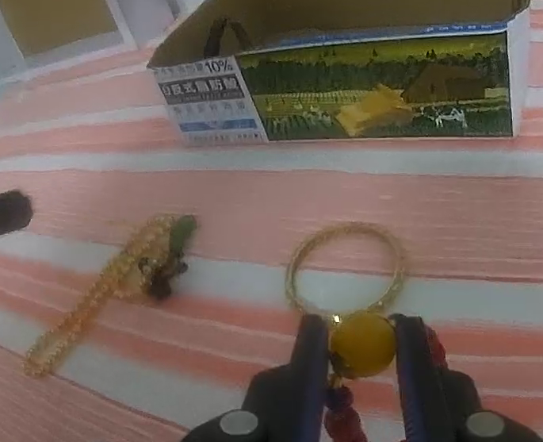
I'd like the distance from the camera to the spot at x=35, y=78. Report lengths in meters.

0.784 meters from the camera.

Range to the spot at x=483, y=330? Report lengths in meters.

Approximately 0.208 meters.

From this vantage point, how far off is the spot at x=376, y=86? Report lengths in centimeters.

30.0 centimeters, roughly.

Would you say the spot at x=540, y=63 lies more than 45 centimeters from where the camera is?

no

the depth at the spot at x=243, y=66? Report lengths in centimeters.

It's about 32.7 centimeters away.

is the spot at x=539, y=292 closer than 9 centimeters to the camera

no

